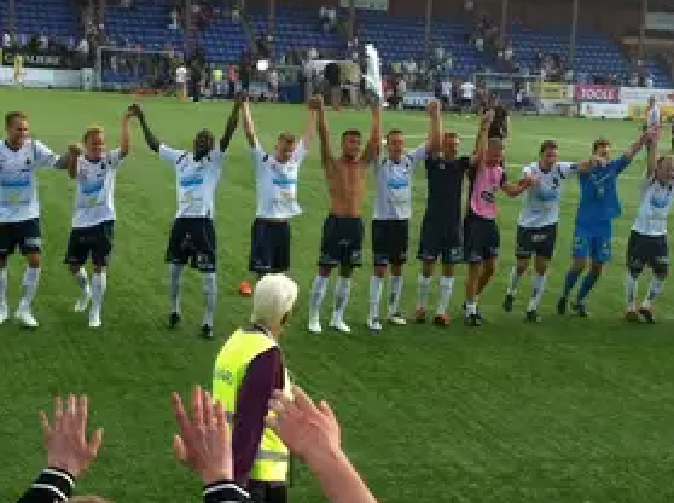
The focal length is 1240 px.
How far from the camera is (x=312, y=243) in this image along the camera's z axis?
18106mm

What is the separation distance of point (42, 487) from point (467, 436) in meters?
6.52

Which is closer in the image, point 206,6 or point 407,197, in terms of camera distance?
point 407,197

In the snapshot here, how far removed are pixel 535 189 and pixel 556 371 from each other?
2962 millimetres

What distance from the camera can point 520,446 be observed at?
959 centimetres

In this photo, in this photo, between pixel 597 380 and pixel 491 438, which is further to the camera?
pixel 597 380

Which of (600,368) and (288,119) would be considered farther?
(288,119)

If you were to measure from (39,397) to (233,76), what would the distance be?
38284 millimetres

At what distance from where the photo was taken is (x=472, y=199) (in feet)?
45.7

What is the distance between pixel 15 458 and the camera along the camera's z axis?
874 cm

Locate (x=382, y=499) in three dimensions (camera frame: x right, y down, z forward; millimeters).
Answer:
(313, 1694, 8363)

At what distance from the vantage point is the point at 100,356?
38.0 ft

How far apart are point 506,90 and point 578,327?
4012 cm

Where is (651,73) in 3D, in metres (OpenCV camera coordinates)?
(15.11, -8.49, 60.06)

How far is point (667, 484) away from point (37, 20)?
158 feet

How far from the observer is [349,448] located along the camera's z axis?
9426mm

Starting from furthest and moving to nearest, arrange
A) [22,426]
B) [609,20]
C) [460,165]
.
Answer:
[609,20] > [460,165] > [22,426]

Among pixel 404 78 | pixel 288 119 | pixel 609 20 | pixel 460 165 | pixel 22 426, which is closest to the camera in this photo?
pixel 22 426

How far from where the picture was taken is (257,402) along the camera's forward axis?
586cm

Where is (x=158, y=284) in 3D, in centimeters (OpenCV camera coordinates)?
(-211, 40, 1479)

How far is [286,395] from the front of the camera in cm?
329

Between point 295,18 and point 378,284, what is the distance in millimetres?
46381

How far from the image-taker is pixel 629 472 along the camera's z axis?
9.11 metres
